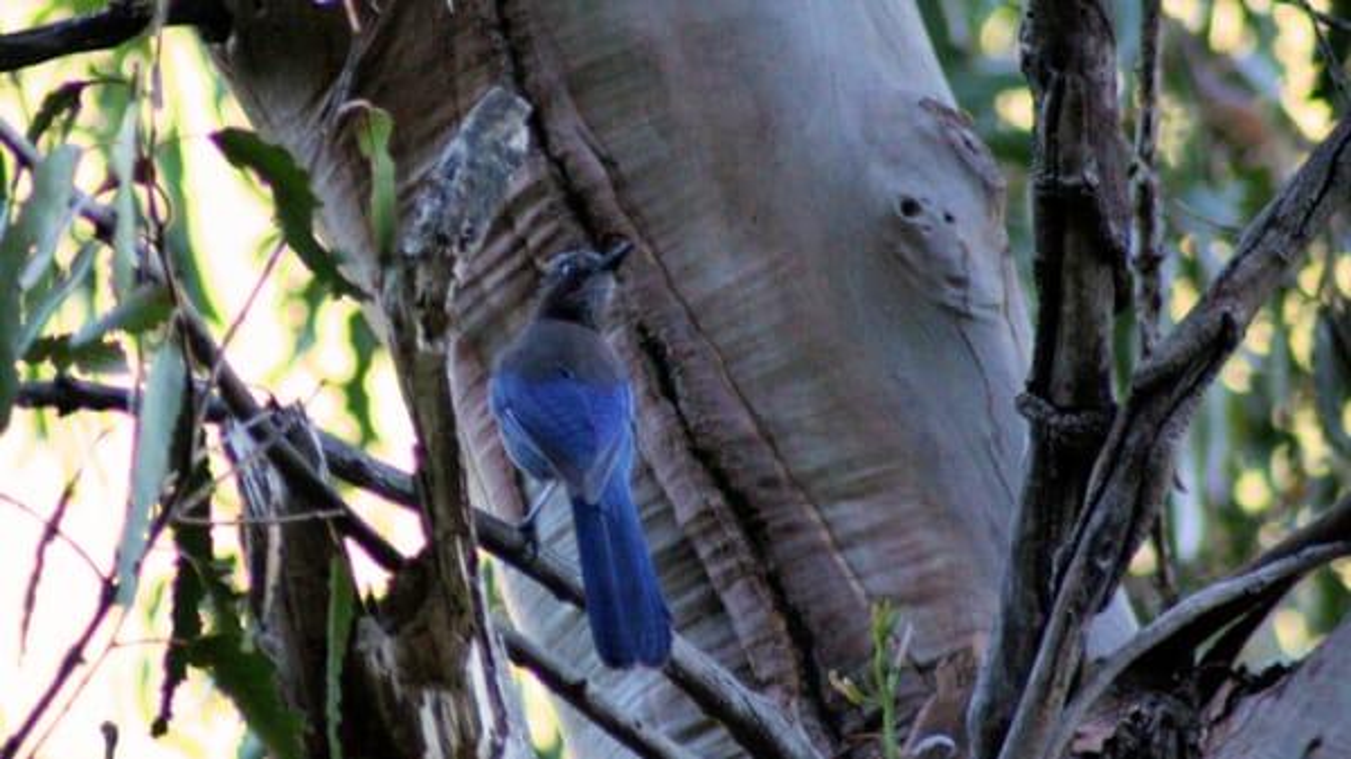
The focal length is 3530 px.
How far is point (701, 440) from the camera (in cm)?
222.9
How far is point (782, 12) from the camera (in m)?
2.335
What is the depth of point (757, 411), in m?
2.216
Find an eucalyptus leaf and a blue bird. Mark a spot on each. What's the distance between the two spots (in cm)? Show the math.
Eucalyptus leaf: pixel (149, 460), depth ≈ 176.5 cm
Blue bird: pixel (584, 451), depth ≈ 249.7 cm
Gap in the image plane ≈ 19.9 cm
Depth gap = 249.7 - 176.5 = 73.2 cm
Straight-line distance = sqrt(gap in the image plane^2 + depth gap^2) = sqrt(19.9^2 + 73.2^2) = 75.9 cm
